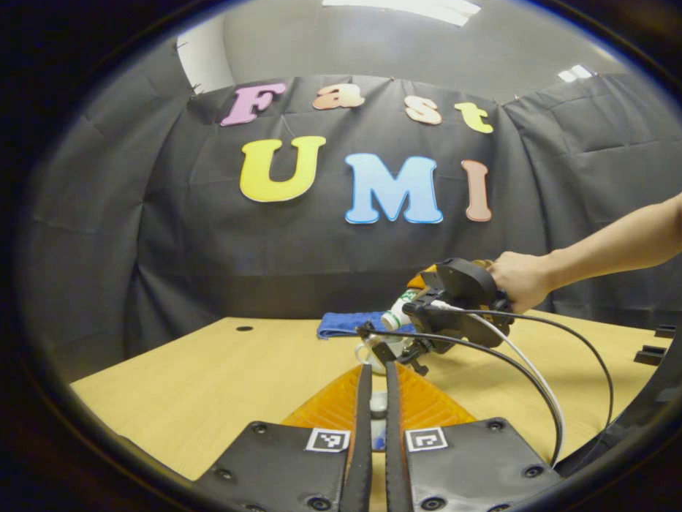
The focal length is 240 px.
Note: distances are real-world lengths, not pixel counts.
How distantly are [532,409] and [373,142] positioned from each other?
3.849 ft

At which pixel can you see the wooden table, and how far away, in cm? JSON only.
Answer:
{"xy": [197, 382], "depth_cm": 34.2}

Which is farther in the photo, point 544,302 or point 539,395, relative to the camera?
point 544,302

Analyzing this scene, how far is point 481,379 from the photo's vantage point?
12.69 inches

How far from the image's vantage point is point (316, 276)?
893mm

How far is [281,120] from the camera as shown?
3.177 feet

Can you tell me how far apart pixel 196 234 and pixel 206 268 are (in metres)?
0.167

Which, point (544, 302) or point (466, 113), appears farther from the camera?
point (466, 113)

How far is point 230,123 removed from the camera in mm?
943

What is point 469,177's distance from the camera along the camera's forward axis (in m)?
0.949

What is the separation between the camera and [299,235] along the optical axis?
90.0cm

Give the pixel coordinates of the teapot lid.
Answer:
(379, 404)

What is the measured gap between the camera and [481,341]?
259 millimetres

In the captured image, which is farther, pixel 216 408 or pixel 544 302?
pixel 544 302

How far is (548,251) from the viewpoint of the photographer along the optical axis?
0.808 metres

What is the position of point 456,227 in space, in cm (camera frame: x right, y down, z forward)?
(49.7, -14.5, 91.7)

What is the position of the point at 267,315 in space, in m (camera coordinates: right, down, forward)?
(-0.310, 0.274, 0.908)

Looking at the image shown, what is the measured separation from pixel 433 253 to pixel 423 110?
0.935m

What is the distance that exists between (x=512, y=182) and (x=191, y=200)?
61.94 inches
